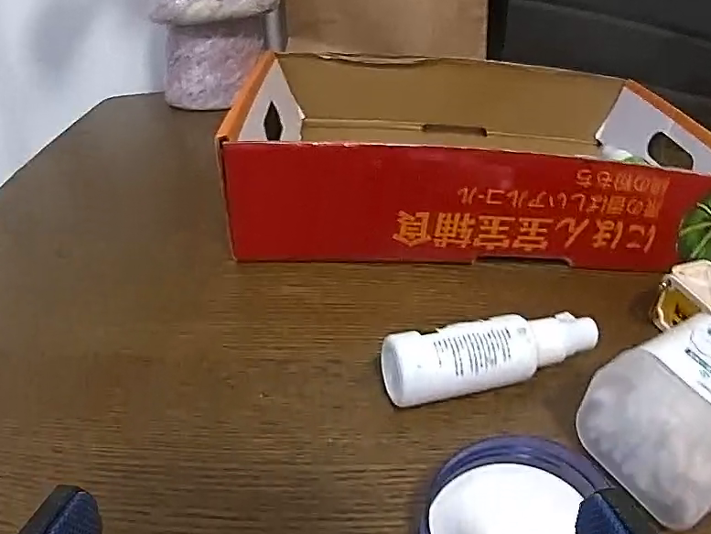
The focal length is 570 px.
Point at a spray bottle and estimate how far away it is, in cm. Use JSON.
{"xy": [479, 354], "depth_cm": 21.0}
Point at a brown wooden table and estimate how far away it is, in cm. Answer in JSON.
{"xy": [177, 312], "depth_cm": 26.9}
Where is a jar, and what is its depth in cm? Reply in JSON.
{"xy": [679, 421], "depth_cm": 16.2}
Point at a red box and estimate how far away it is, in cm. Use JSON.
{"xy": [486, 201], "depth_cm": 27.4}
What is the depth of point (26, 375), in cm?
23.2
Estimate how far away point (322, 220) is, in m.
0.28
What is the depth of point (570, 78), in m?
0.43
